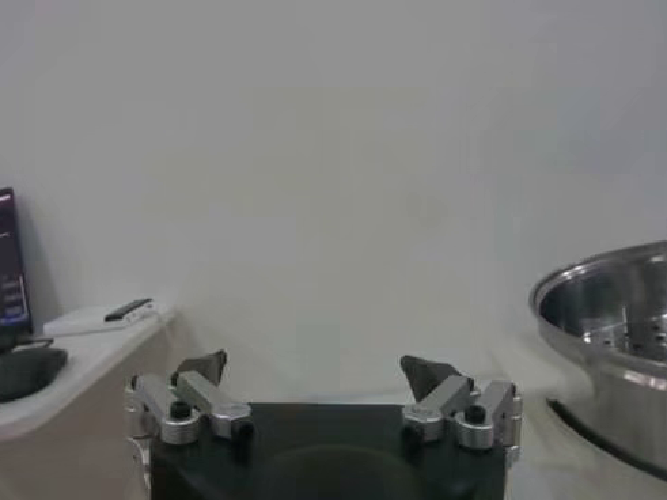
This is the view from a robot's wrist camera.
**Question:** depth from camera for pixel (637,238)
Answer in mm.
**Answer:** 655

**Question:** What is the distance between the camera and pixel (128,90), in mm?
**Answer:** 685

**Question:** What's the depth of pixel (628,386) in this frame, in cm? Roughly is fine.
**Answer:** 28

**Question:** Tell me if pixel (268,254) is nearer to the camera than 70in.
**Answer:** Yes

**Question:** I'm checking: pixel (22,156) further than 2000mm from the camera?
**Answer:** No

